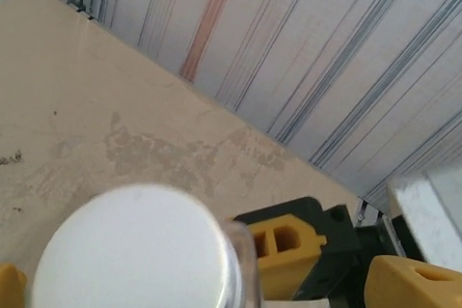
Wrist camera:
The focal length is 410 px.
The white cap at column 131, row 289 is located 0.026 m from the end effector's fingertips.
